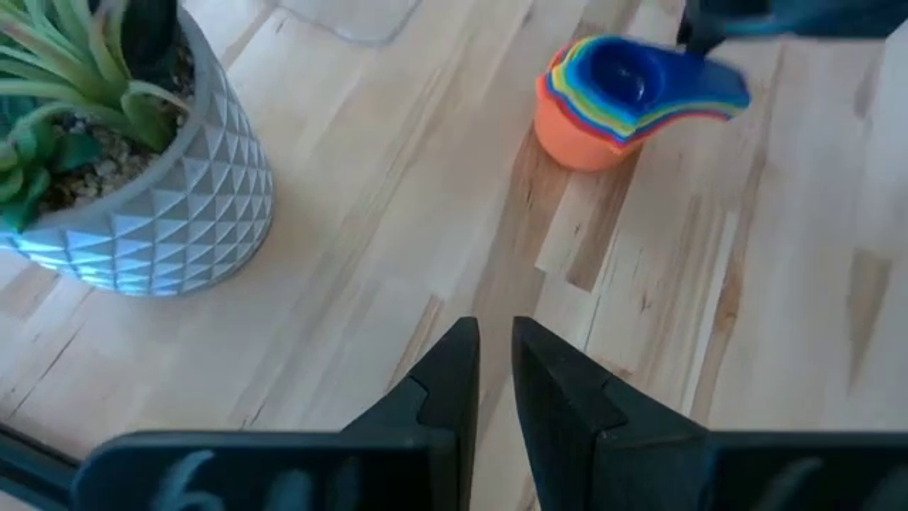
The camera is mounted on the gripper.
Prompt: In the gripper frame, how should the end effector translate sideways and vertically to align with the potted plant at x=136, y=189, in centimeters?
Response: The gripper should go 13.7 centimeters left and 2.0 centimeters up.

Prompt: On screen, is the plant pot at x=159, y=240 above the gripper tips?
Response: Yep.

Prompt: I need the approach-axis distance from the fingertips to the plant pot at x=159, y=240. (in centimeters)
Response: Roughly 10.3 centimeters ahead of the tips.

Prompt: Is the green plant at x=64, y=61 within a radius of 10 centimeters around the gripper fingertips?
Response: Nope

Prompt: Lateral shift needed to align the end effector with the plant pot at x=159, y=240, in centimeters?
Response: 14.7 centimeters left, more or less.

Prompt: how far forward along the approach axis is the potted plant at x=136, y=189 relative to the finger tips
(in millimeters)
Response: It's 81 millimeters.

